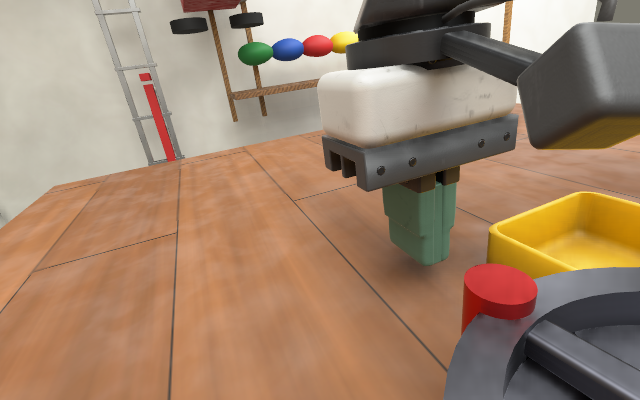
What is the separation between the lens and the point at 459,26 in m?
0.133

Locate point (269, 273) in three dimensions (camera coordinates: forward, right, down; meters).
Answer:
(0.233, -0.036, 0.053)

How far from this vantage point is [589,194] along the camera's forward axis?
0.208m

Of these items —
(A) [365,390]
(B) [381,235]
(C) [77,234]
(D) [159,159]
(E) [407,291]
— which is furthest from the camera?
(D) [159,159]

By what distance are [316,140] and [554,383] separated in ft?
1.840

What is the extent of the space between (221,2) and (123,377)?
200.0 centimetres

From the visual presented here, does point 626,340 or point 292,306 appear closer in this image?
point 626,340

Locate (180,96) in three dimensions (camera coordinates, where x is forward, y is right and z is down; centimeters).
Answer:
(214.5, -92.7, -68.8)

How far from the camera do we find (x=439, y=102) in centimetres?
15.0

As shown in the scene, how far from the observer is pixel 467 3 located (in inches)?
4.69

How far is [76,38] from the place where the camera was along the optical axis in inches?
73.15

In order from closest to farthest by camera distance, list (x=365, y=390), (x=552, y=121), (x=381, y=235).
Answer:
(x=552, y=121)
(x=365, y=390)
(x=381, y=235)

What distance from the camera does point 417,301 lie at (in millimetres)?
187

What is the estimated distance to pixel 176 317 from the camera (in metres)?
0.202

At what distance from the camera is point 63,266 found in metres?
0.283

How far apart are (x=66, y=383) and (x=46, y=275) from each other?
5.88 inches

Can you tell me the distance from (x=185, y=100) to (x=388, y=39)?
2308 mm

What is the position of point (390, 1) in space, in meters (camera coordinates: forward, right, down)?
(0.134, 0.029, -0.082)

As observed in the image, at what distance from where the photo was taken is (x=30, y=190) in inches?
79.08

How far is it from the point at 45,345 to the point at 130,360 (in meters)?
0.066

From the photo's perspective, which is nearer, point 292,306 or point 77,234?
point 292,306

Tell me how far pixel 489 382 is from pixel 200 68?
7.888 ft
